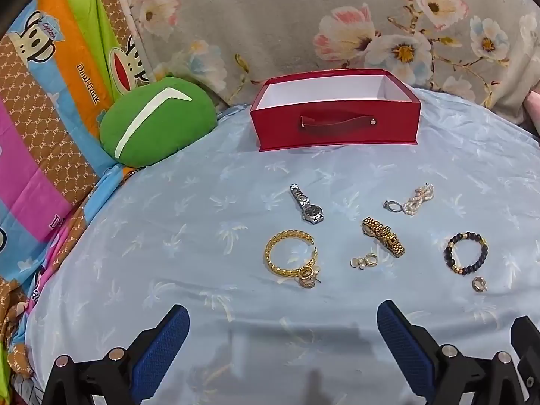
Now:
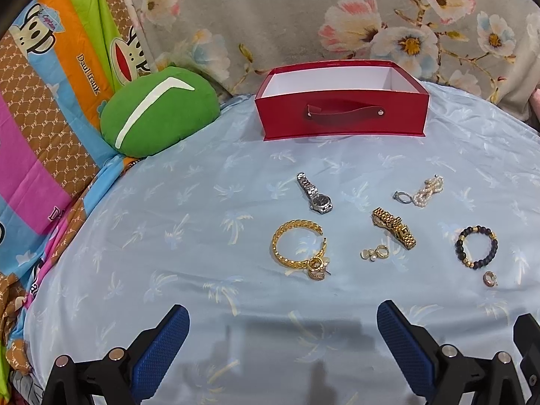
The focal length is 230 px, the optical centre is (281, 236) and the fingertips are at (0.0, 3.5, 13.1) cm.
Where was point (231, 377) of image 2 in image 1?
[227, 379]
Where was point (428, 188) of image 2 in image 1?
[418, 196]
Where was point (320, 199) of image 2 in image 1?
[312, 209]
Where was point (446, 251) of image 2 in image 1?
[435, 257]
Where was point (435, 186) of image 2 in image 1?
[425, 194]
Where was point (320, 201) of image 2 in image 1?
[312, 212]
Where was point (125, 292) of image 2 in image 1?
[124, 299]
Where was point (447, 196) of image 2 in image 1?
[437, 204]
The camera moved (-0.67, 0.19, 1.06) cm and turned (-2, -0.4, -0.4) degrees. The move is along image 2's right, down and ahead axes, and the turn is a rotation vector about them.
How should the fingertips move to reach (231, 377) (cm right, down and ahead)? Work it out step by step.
In image 1: (227, 379)
Lens distortion: too large to triangulate
Depth by eye ≈ 16.2 cm
Right of the camera ≈ -4.1 cm
Down from the camera ≈ 11.6 cm
Offset = (right, down, depth) - fingertips = (-4.1, 11.6, 16.2) - (0.0, 3.5, 13.1) = (-4.1, 8.1, 3.1) cm
Is that point where the fingertips would close? no
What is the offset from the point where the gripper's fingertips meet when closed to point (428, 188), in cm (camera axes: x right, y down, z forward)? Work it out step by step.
In image 1: (418, 196)
Lens distortion: too large to triangulate
Depth by eye ≈ 24.9 cm
Right of the camera ≈ 19.1 cm
Down from the camera ≈ -6.3 cm
Offset = (right, down, depth) - fingertips = (19.1, -6.3, 24.9) - (0.0, 3.5, 13.1) = (19.1, -9.8, 11.8) cm
Is that point where the fingertips would close? no
